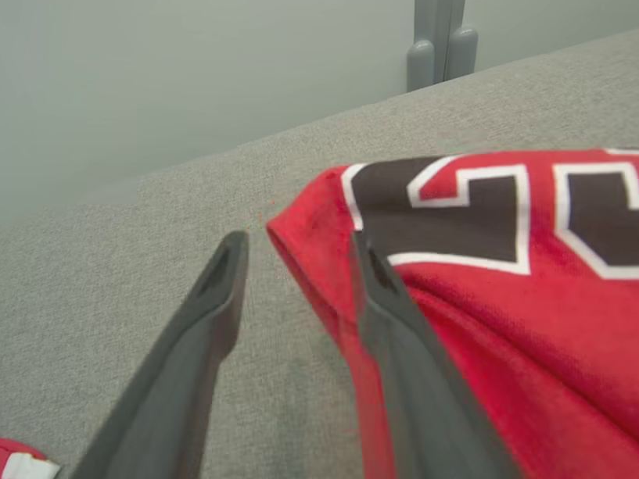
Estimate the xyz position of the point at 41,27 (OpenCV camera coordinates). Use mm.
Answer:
(-323, -247, 398)

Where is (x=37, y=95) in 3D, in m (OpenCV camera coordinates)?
(-0.370, -0.190, 0.456)

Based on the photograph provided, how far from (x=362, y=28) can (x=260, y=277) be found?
1.416 feet

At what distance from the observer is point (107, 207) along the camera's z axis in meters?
0.28

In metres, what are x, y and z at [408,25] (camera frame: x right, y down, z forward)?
(0.122, -0.295, 0.518)

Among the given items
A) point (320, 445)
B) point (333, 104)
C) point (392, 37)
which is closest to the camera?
point (320, 445)

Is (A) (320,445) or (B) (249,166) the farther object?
(B) (249,166)

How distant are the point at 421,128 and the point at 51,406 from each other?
0.921 feet

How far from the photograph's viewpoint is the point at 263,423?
16.8cm

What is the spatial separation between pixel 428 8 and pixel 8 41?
530 millimetres

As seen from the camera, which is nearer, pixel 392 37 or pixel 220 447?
pixel 220 447

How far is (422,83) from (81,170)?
551 mm

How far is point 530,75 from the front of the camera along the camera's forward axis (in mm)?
293

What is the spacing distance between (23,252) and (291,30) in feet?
1.31

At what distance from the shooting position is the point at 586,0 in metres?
0.55

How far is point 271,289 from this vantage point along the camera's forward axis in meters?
0.21

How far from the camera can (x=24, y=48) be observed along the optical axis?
410mm

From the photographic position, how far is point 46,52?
42.0 cm

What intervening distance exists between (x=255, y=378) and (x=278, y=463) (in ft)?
0.12

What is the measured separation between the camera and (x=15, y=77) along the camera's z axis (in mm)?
431

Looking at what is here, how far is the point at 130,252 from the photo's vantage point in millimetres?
241

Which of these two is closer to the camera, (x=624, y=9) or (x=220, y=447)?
(x=220, y=447)

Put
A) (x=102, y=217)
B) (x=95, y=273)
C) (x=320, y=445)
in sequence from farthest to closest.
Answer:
1. (x=102, y=217)
2. (x=95, y=273)
3. (x=320, y=445)
